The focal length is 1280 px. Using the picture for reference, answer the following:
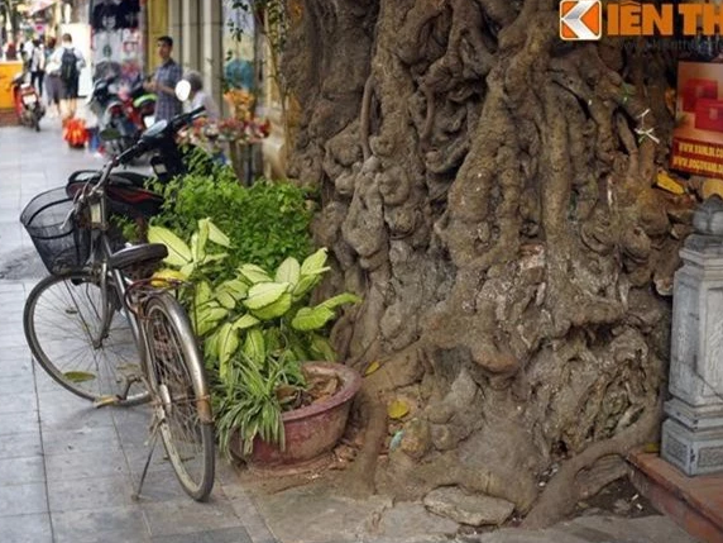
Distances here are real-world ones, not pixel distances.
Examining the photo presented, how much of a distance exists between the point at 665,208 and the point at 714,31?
88 centimetres

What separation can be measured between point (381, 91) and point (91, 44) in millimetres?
19105

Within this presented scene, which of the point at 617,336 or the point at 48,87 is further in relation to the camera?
the point at 48,87

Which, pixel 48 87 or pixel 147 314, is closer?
pixel 147 314

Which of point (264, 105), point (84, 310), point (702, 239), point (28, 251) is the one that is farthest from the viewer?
point (264, 105)

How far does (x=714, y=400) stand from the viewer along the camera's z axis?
5693mm

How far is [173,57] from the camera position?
21.0 meters

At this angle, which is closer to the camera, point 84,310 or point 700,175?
point 700,175

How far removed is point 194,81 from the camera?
13655mm

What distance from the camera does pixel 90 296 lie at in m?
7.56

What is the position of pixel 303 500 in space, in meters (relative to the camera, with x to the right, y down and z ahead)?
(-0.27, 1.07, 6.01)

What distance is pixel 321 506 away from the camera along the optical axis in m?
5.94

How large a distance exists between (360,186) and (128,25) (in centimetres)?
1723

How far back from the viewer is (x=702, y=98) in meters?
6.00

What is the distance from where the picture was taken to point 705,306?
5.60m

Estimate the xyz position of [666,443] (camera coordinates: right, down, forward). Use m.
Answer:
(1.41, 0.80, 5.92)

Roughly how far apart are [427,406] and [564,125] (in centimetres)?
150

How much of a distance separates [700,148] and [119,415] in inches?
138

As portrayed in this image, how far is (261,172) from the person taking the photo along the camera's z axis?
46.8ft

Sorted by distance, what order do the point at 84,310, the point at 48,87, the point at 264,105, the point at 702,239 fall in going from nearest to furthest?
1. the point at 702,239
2. the point at 84,310
3. the point at 264,105
4. the point at 48,87

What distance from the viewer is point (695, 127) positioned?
239 inches

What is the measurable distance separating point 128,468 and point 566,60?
2973 mm

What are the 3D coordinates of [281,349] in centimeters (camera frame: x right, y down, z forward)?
(-43, 42, 680)
